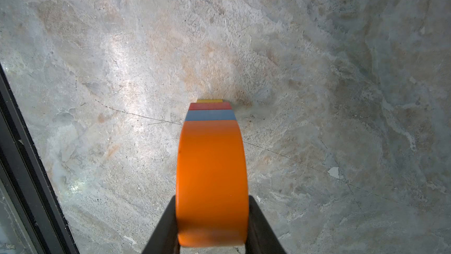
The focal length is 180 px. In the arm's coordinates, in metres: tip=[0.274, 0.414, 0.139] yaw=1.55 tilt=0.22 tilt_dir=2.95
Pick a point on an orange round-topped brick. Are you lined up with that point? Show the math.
Orange round-topped brick: pixel (211, 174)
Spot straight below the gripper: (210, 207)
Offset right in the picture ≈ 0.000 m
Offset up in the picture ≈ 0.025 m
Picture right, in the arm's axes = (cos(yaw), sin(yaw)) = (cos(1.55), sin(1.55)) = (0.021, 1.000)
Picture up, in the arm's axes = (-sin(yaw), cos(yaw)) = (-1.000, 0.021)
Move = offset right · picture right + offset up · picture up = 0.000 · (0.021, 1.000) + 0.025 · (-1.000, 0.021) = (-0.025, 0.001) m
Target = tip + move = (0.274, 0.414) + (-0.025, 0.001) = (0.249, 0.415) m
Distance to move = √((-0.025)² + 0.001²) = 0.025 m
Lined up (within 0.02 m)? 0.025 ≥ 0.02, so no
